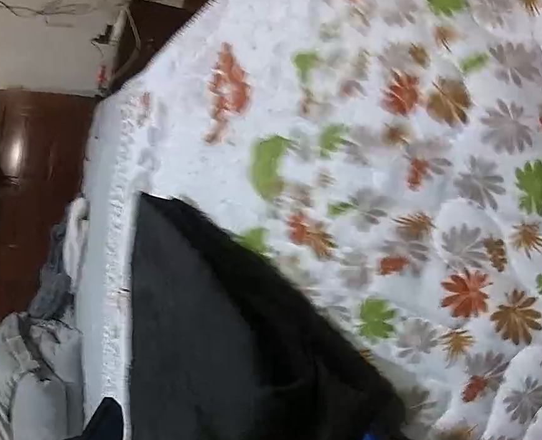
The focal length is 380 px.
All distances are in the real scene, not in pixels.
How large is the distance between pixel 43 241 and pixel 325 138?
203.5 centimetres

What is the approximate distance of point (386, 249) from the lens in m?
0.11

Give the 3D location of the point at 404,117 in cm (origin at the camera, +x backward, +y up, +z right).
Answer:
(-10.8, 3.2, 4.0)

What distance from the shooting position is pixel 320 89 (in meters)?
0.14

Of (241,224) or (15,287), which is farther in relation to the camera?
(15,287)

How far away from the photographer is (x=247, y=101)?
20.2 cm

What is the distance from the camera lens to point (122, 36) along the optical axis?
5.119ft

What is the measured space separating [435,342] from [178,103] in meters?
0.29

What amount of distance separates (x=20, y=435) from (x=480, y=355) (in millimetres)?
1678

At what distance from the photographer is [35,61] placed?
5.491ft

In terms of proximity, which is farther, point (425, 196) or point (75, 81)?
point (75, 81)

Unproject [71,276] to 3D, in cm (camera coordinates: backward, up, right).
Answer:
(-139.4, -20.4, -81.0)

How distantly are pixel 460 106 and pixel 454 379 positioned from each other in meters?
0.07

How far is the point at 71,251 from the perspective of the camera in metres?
1.34

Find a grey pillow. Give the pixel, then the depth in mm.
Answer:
(32, 376), 1115 mm

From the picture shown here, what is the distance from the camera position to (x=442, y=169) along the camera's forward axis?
99 millimetres

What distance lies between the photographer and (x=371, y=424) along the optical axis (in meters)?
0.10

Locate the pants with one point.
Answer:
(206, 376)

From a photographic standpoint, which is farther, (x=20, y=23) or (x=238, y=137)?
(x=20, y=23)
